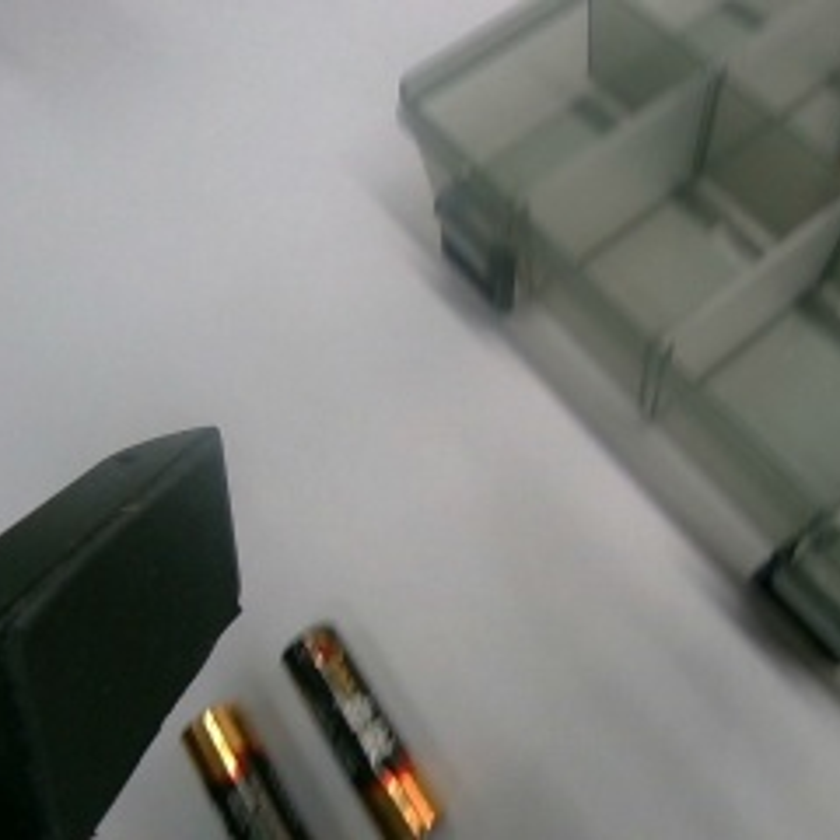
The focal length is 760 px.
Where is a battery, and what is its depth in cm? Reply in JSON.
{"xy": [365, 740], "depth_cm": 16.1}
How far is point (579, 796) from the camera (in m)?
0.167
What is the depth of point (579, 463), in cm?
19.5
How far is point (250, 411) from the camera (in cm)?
20.7
